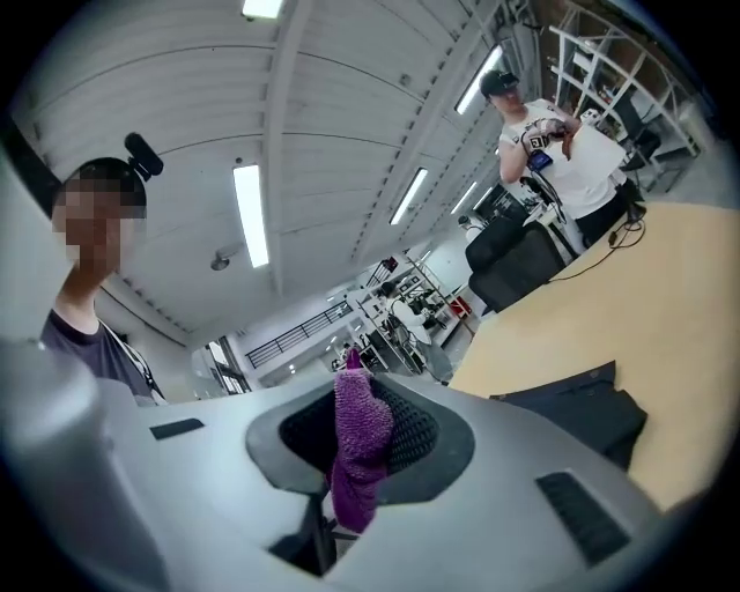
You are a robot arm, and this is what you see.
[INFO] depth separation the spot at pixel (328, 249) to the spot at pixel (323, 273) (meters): 0.5
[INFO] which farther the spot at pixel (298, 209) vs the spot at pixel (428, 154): spot at pixel (428, 154)
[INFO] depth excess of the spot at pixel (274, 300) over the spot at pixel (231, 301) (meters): 0.6
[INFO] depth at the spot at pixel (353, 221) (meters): 3.0
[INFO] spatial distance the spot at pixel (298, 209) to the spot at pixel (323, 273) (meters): 1.8
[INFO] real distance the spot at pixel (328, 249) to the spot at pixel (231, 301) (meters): 1.9
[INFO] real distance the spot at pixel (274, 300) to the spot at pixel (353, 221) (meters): 2.1
